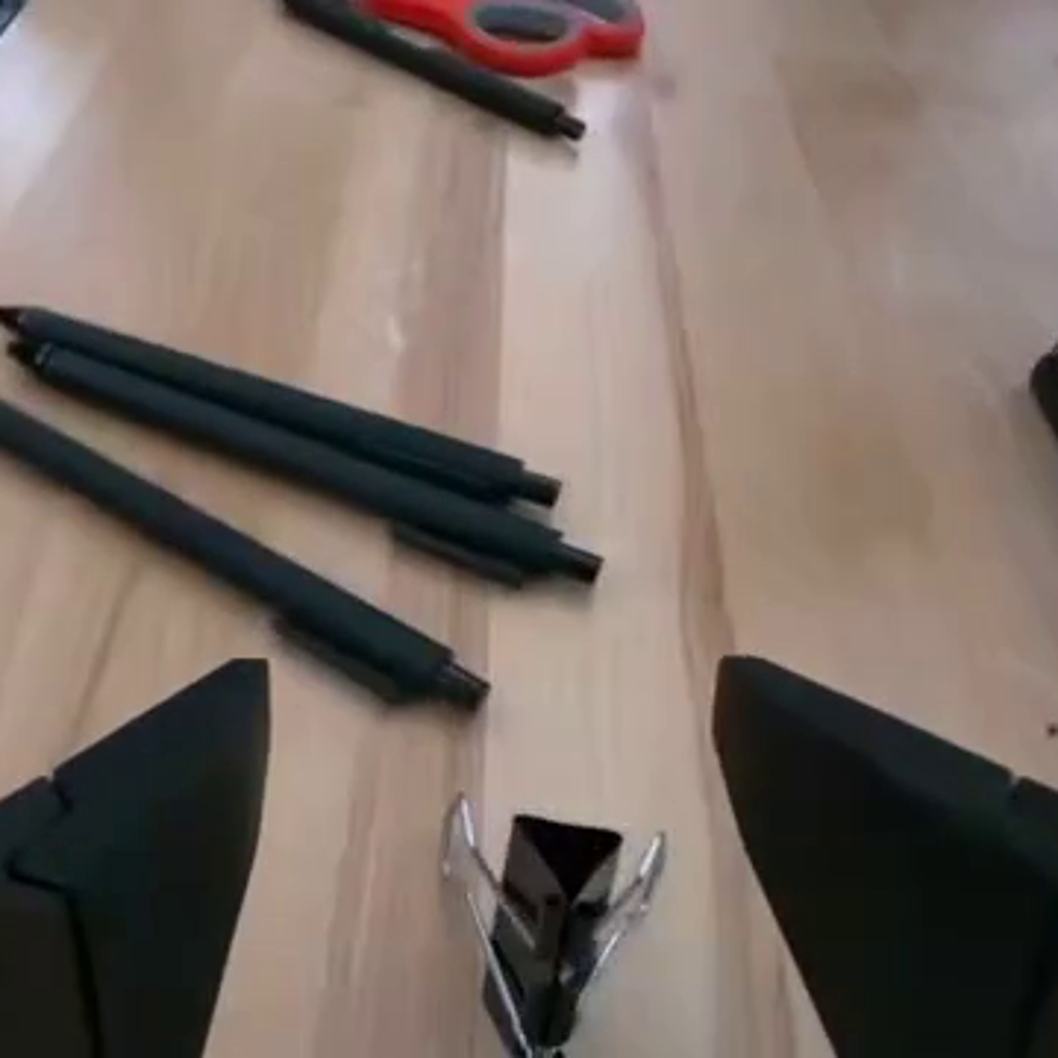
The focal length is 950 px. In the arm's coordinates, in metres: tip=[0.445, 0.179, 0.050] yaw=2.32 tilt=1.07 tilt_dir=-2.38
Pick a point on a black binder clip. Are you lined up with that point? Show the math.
Black binder clip: at (556, 894)
Where the gripper would land, going straight down: (468, 875)
Error right in the image ≈ 0.009 m
Error up in the image ≈ -0.015 m
Image right, in the arm's axes = (cos(yaw), sin(yaw)) = (cos(2.32), sin(2.32)) = (-0.681, 0.732)
Image up, in the arm's axes = (-sin(yaw), cos(yaw)) = (-0.732, -0.681)
Move = error right × image right + error up × image up = 0.009 × (-0.681, 0.732) + (-0.015) × (-0.732, -0.681) = (0.005, 0.017) m
Goal = tip + move = (0.445, 0.179) + (0.005, 0.017) = (0.450, 0.196) m
Length of the move = √(0.005² + 0.017²) = 0.018 m
Lined up (within 0.02 m)? 0.018 < 0.02, so yes
